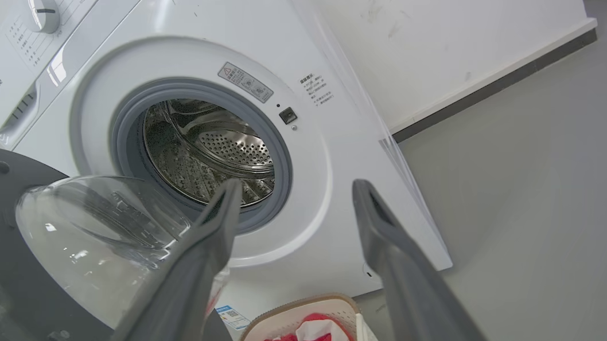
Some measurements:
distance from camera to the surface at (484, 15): 0.848 m
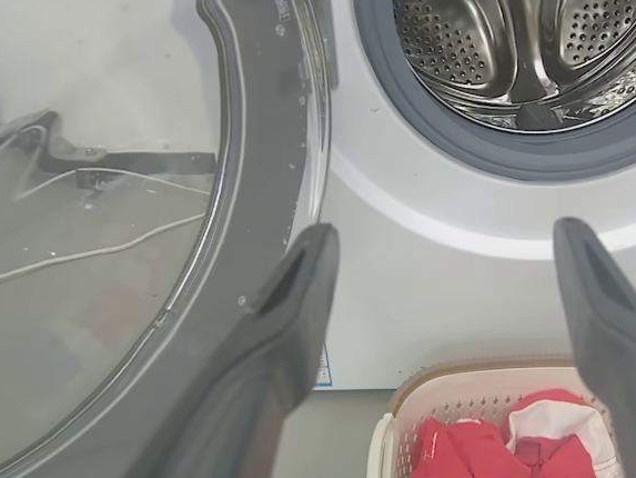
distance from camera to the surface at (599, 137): 0.460 m
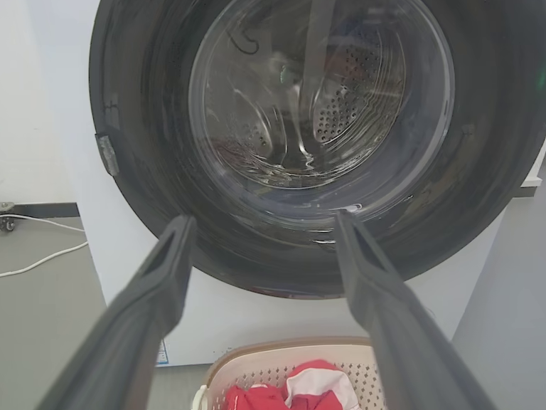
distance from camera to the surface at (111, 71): 0.346 m
